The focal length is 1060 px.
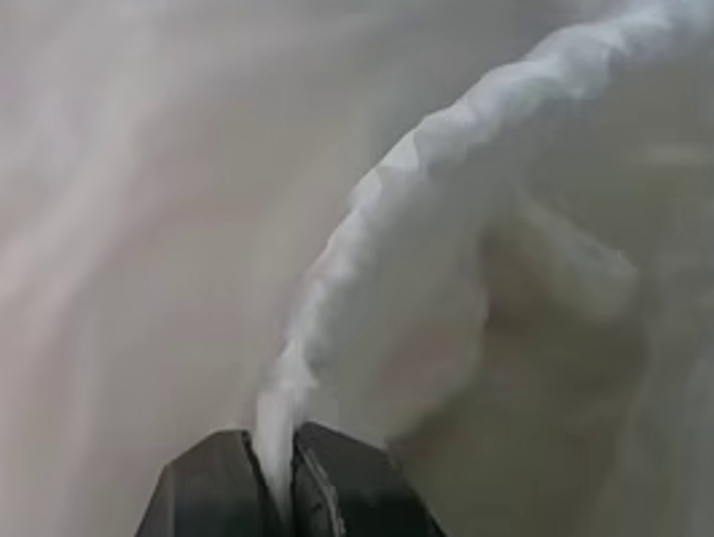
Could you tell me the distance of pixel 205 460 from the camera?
82mm

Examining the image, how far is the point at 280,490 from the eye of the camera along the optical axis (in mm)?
82

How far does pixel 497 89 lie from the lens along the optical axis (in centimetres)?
9.6

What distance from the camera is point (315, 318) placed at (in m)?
0.09

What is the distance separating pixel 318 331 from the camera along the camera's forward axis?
90 millimetres

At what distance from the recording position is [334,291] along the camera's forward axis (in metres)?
0.09

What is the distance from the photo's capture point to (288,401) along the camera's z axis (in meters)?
0.09
